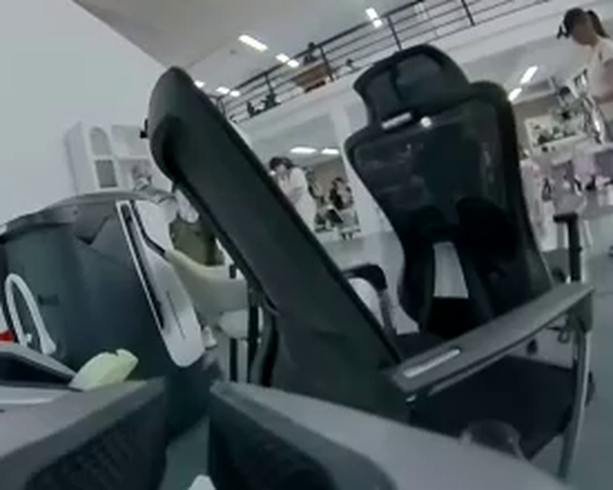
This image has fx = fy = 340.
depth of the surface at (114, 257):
1.108 m
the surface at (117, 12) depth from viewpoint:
4.991 m
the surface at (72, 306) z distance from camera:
0.975 m
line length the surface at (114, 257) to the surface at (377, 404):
1.091 m
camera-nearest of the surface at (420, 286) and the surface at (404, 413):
the surface at (404, 413)
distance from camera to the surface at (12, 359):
0.210 m
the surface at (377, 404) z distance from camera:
0.353 m
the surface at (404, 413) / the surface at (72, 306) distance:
1.111 m
